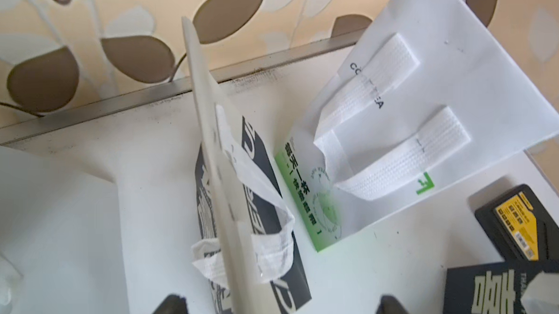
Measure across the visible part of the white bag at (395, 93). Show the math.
Real size ≈ 12.1 cm
Opposite edges: (365, 31), (442, 189)
Apparent size = √((442 - 365)² + (189 - 31)²) = 176 px
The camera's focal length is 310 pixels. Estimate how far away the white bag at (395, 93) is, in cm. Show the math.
Distance from the camera = focal length × real size / apparent size = 310 × 12.1 / 176 = 21.3 cm
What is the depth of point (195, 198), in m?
0.367
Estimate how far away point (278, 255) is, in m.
0.187
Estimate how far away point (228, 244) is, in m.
0.099
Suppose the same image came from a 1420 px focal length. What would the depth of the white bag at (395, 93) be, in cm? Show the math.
Distance from the camera = focal length × real size / apparent size = 1420 × 12.1 / 176 = 97.6 cm
